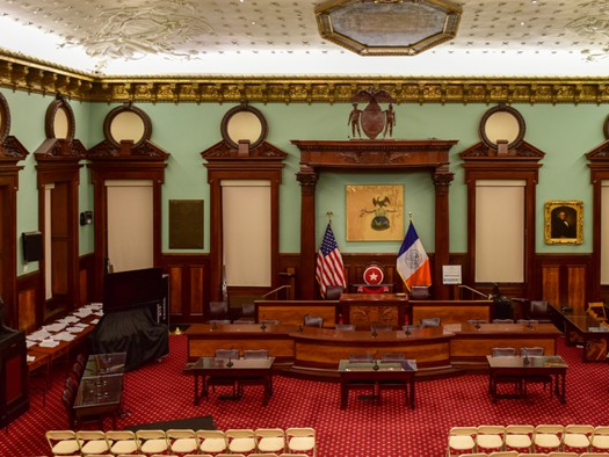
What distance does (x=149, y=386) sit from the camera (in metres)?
15.0

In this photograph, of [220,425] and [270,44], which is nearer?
[220,425]

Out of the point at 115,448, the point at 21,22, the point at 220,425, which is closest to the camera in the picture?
the point at 115,448

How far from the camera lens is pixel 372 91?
57.9 ft

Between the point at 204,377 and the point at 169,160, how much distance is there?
25.4 ft

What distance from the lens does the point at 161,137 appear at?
20.0 metres

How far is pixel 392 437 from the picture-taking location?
11740mm

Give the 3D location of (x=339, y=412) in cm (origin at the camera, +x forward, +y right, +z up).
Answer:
(1306, 63, -330)

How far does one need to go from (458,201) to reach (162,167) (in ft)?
26.4

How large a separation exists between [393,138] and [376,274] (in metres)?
3.67

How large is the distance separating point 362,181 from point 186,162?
480 cm

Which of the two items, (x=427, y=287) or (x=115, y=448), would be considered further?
(x=427, y=287)

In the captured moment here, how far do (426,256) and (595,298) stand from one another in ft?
16.0

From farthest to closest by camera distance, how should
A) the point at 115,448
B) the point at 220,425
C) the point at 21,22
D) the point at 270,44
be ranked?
the point at 270,44 → the point at 21,22 → the point at 220,425 → the point at 115,448

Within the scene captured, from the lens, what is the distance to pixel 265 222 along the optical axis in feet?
65.6

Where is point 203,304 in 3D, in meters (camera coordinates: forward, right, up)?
(20.14, -2.72, -2.07)

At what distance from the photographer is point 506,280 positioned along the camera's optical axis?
19.6 meters

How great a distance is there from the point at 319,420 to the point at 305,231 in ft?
25.1

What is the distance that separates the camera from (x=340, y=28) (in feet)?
49.1

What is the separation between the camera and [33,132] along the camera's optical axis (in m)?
16.8

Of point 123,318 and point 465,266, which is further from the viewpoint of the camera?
point 465,266

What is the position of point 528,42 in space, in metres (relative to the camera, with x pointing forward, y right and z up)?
(17.22, 5.41, 4.51)

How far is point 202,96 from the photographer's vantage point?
19.8 meters
